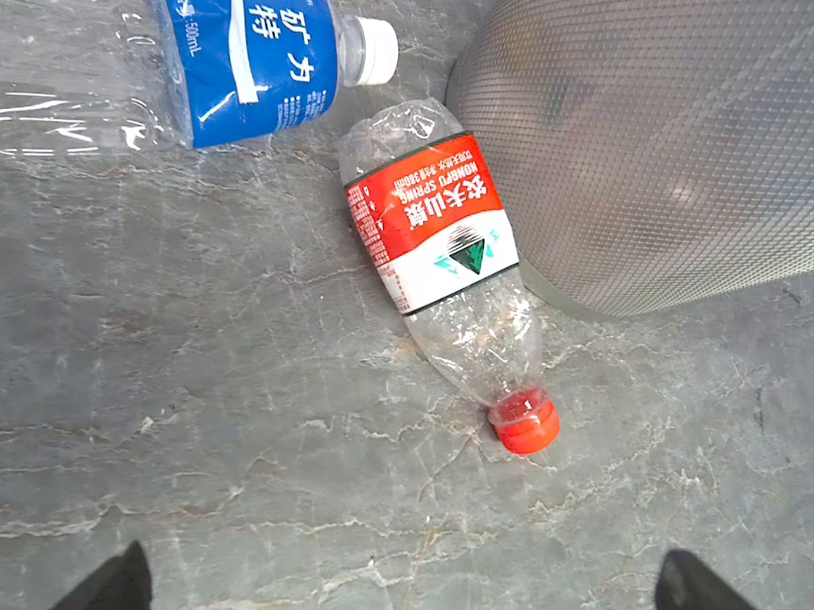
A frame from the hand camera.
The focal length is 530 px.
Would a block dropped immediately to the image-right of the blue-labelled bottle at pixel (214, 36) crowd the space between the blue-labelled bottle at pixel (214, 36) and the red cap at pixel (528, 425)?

yes

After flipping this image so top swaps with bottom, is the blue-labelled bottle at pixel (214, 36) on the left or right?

left

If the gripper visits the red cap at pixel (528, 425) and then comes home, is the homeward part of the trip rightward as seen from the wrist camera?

no

